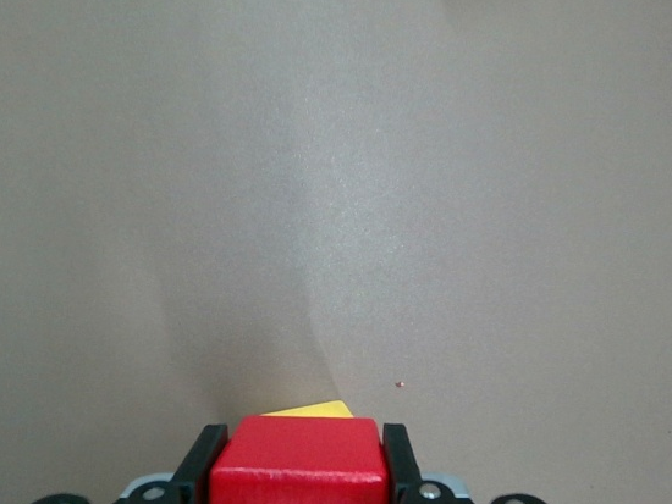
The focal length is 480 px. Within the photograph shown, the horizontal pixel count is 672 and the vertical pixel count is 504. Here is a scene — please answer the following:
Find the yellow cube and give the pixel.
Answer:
[308,408]

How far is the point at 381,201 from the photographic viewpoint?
9.67 inches

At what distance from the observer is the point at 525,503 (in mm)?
105

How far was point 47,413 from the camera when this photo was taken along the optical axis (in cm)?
21.7

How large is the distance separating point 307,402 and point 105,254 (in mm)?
122

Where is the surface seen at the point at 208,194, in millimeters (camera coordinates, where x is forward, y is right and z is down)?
(237, -64, -29)

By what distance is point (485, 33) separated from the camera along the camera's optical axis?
0.263 m

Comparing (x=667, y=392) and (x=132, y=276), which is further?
(x=667, y=392)

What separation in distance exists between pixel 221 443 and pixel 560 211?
8.17 inches

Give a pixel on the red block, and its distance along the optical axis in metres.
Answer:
[295, 487], 0.119 metres

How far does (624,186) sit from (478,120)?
0.089m

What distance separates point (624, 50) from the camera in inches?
10.64

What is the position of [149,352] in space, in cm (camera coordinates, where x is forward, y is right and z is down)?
(22.5, -9.0, 4.8)

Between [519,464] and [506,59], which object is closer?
[519,464]

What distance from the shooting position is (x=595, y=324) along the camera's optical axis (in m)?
0.250

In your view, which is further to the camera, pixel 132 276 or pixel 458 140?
pixel 458 140

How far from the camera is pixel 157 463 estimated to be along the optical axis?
0.720 ft

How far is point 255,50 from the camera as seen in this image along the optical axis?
0.248 m

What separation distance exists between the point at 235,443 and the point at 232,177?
0.461 ft
